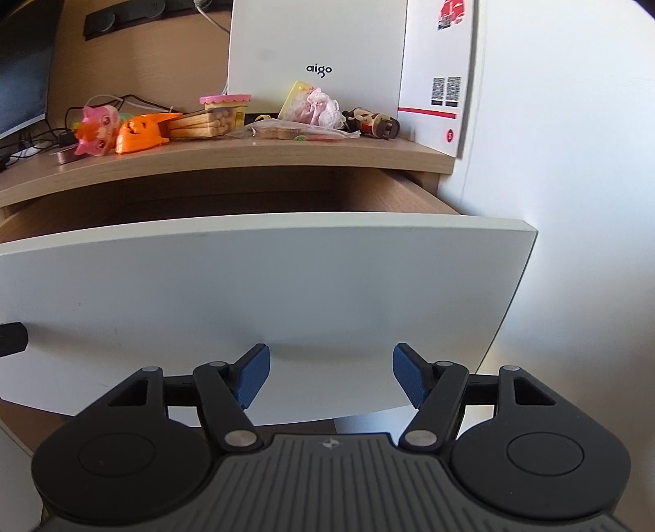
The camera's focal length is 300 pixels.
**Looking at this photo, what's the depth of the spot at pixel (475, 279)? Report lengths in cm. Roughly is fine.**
17 centimetres.

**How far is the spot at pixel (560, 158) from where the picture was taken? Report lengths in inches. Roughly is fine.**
5 inches.

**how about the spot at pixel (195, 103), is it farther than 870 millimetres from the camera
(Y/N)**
N.

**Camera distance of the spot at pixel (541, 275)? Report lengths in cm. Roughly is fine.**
17 centimetres.

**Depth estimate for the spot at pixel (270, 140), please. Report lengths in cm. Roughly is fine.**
24 centimetres.

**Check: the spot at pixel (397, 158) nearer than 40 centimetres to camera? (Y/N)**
Y.

